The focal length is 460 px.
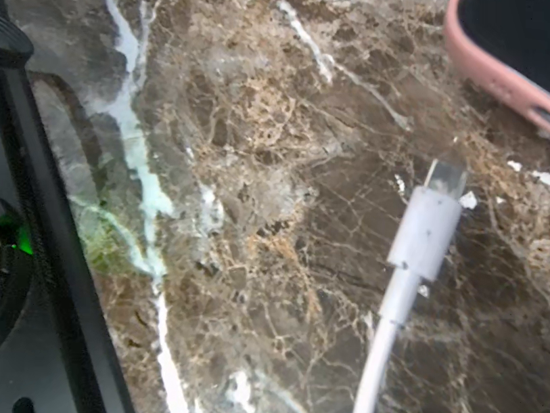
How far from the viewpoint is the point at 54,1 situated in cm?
22.2

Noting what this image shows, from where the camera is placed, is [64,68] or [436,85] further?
[64,68]

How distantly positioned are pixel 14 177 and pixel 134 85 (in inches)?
2.12

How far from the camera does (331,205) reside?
163 mm

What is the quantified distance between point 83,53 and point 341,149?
0.117 meters

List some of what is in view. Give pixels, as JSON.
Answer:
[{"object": "white charging cable", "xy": [378, 367]}]

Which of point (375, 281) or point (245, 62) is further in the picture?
point (245, 62)

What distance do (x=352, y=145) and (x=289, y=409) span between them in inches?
3.50

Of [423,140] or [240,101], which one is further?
[240,101]

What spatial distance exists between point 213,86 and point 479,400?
14.6 cm

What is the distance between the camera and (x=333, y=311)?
0.149 metres

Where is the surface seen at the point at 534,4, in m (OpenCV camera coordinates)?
(0.061, -0.044, 0.101)

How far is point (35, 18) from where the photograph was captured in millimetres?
220

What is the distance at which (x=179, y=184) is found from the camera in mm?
177

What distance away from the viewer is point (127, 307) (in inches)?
6.40

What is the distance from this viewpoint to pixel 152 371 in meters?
0.153

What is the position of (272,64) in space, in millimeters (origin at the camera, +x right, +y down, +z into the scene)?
(0, -54, 191)

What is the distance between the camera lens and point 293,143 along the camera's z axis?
0.575ft
